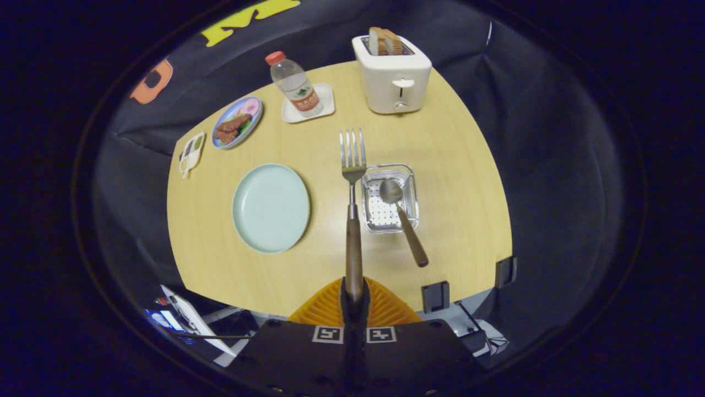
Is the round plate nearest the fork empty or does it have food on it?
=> The round plate nearest the fork is empty.
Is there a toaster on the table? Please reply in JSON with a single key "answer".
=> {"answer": "yes"}
Which one's further back, the spot at pixel 396,262 or the spot at 326,105?
=> The spot at 326,105.
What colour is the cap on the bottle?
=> The bottle's cap is red.
